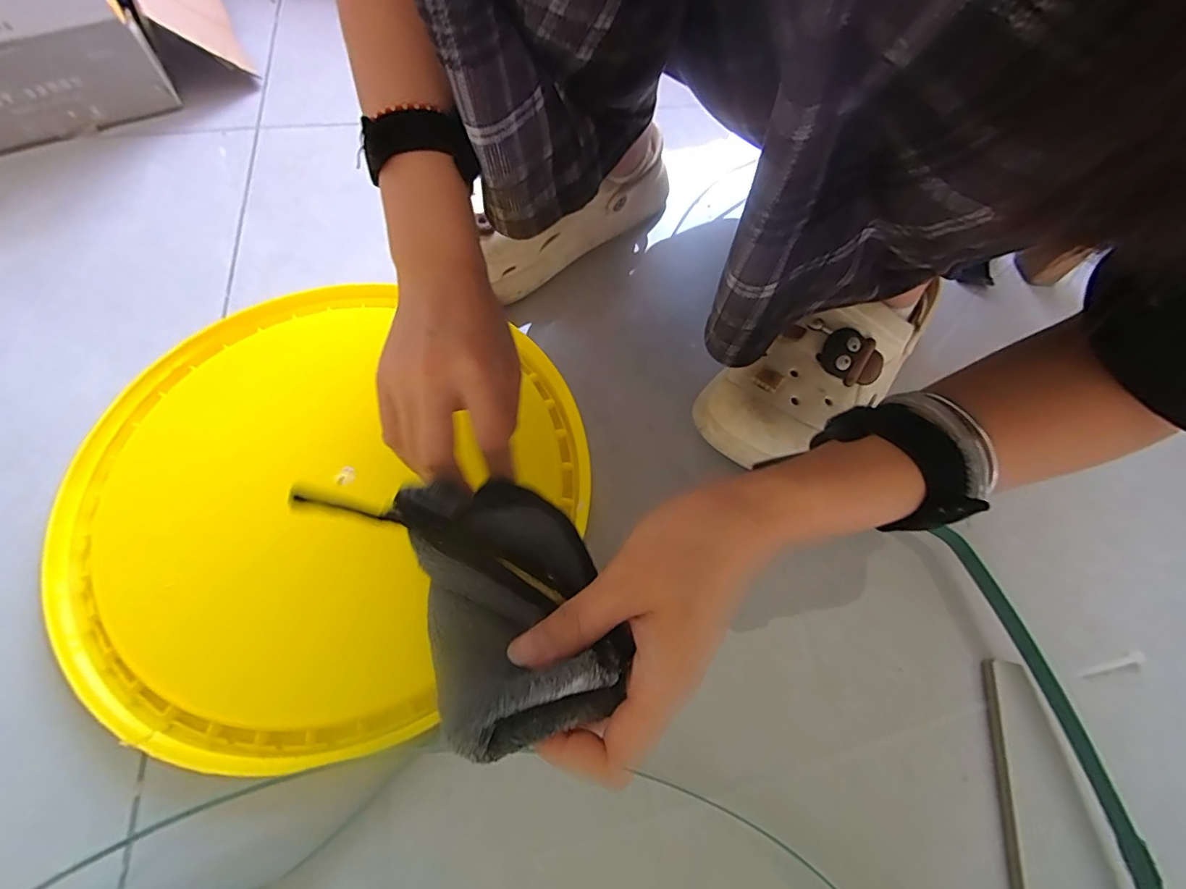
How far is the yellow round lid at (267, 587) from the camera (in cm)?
34.9
